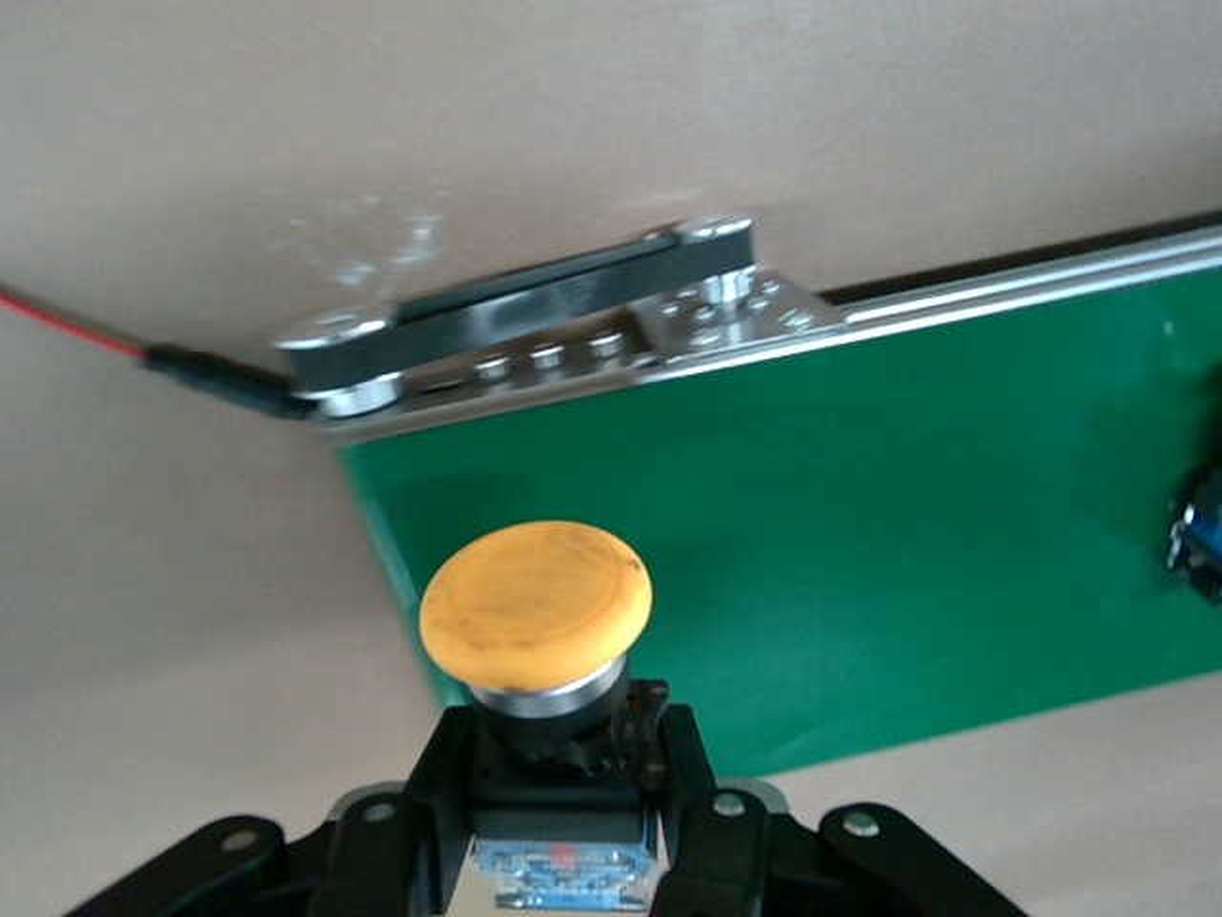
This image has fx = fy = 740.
Check whether the width of the yellow-capped button is under 80 millimetres. Write 1 for yes and 0 for no. 1
